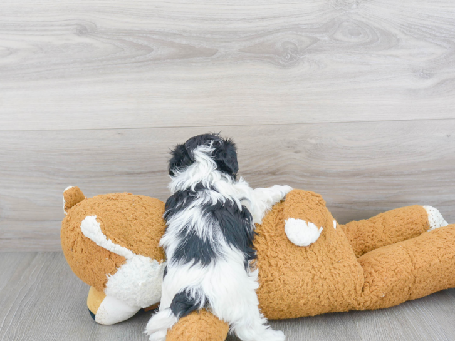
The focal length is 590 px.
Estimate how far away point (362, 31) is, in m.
0.837
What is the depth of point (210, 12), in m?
0.840
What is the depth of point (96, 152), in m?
0.906
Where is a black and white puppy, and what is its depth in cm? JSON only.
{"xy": [212, 241], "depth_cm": 66.5}
